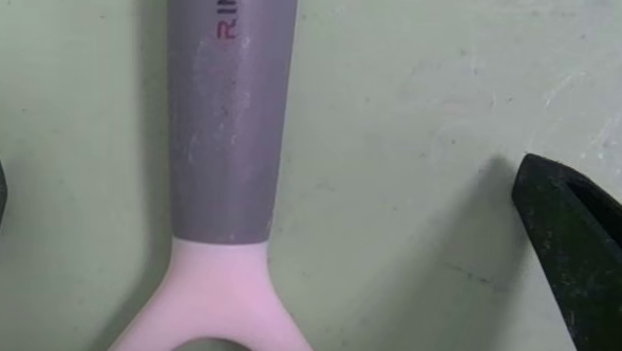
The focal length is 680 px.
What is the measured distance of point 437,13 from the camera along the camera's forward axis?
135 mm

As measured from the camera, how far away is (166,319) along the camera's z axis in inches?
4.63

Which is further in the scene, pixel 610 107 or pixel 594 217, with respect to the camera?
pixel 610 107

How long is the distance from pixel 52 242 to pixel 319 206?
0.053m

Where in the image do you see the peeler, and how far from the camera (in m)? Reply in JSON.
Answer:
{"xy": [225, 139], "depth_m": 0.113}

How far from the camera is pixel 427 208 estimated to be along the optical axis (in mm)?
134

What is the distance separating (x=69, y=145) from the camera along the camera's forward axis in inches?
5.04

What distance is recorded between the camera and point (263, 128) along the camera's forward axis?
0.380ft

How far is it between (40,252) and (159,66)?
1.70 inches

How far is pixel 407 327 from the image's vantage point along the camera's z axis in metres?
0.134

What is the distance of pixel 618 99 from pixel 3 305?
124mm

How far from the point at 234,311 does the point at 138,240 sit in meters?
0.026

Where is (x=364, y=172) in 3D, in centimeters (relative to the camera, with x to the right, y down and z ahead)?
(1.0, 0.0, 13.3)

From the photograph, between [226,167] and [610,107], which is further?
[610,107]

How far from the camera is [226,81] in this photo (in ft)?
0.368

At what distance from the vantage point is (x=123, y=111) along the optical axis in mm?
129

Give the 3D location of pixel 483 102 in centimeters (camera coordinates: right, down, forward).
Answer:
(3.2, -1.4, 13.5)
